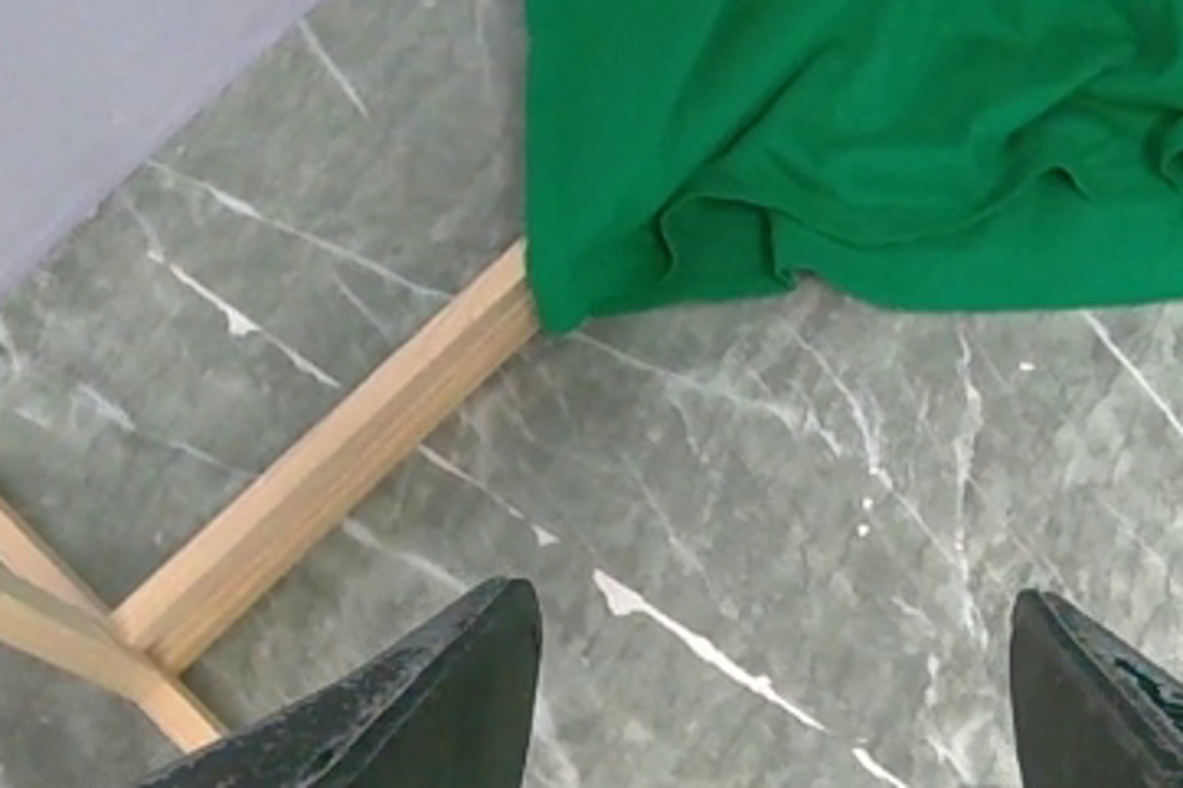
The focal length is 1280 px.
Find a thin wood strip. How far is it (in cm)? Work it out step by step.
Position in the image: (246, 547)
Opposite edges: (140, 648), (527, 287)
Apparent span = √((527 − 140)² + (648 − 287)²) = 529 px
True span ≈ 18.2 cm
Depth = focal length × true span / apparent span = 1280 × 18.2 / 529 = 44.0 cm
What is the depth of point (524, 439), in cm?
48.9
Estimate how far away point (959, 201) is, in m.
0.51
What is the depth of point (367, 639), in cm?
45.8
